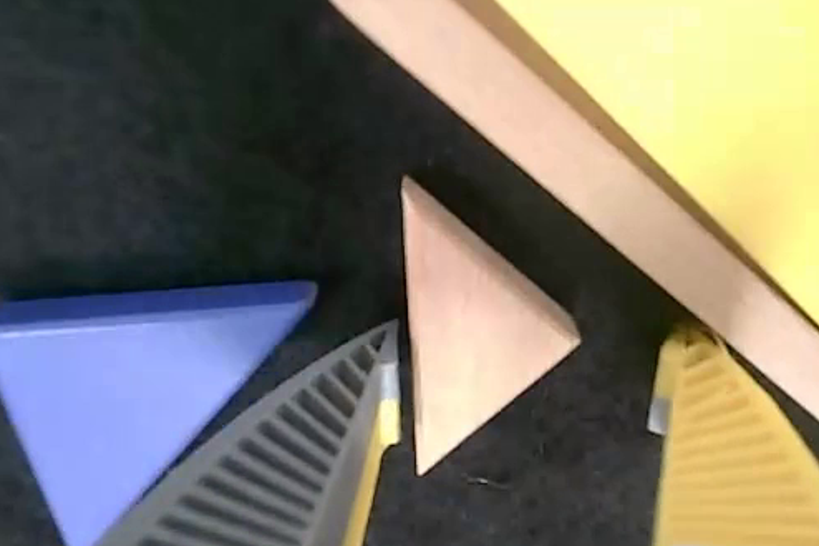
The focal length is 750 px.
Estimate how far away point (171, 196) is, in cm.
10.2
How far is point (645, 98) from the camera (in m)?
0.095
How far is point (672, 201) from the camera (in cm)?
10.1
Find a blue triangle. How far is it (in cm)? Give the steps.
Pixel: (121, 379)
Endpoints: (63, 297), (202, 428)
Size in pixels = sqrt((202 - 63)^2 + (428 - 297)^2) = 191 px
Actual size: about 2.7 cm
Distance = focal length * actual size / size in pixels = 750 * 2.7 / 191 = 10.6 cm
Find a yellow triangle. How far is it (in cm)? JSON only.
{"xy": [775, 123], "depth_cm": 9.7}
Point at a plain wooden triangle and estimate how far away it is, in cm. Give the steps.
Pixel: (471, 331)
Endpoints: (408, 326), (570, 317)
Size in pixels = sqrt((570 - 408)^2 + (326 - 317)^2) = 162 px
Actual size: about 2.4 cm
Distance = focal length * actual size / size in pixels = 750 * 2.4 / 162 = 11.1 cm
